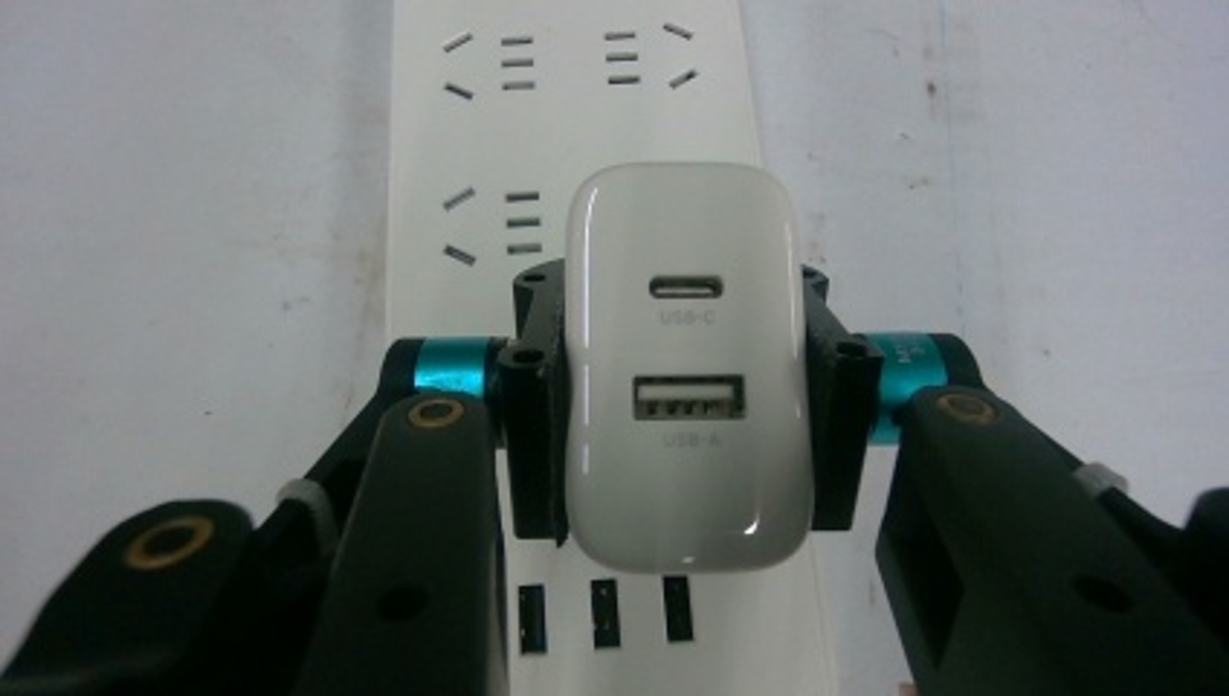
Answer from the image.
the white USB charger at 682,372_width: 3 cm
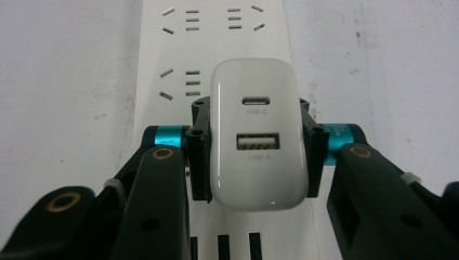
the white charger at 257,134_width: 3 cm
